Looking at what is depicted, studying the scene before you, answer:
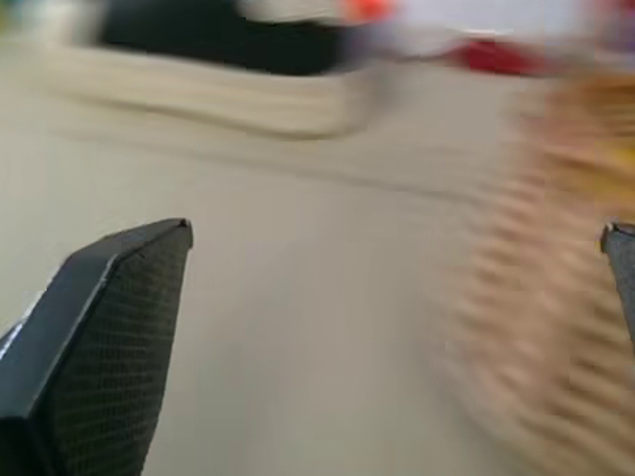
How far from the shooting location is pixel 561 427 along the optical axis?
0.17 metres

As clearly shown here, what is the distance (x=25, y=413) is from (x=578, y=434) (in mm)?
156

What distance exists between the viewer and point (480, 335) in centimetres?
20.5

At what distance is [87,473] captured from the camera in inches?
2.57

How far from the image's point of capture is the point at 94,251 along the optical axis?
0.254 feet

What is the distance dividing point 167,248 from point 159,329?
0.038ft

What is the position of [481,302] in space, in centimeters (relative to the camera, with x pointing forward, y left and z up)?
(20.6, -5.5, -2.2)

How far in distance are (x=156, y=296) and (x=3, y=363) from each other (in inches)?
1.02

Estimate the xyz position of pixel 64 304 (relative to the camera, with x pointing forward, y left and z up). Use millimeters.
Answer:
(67, 27, -7)

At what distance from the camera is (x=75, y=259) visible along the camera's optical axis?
7.5 centimetres

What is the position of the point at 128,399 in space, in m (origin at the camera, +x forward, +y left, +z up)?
(0.075, 0.023, -0.019)

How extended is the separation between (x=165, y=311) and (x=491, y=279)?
138mm

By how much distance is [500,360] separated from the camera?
195mm

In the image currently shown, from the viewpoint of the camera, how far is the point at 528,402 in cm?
18.2

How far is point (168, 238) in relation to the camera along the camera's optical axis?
90 millimetres

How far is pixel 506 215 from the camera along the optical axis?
0.650 feet
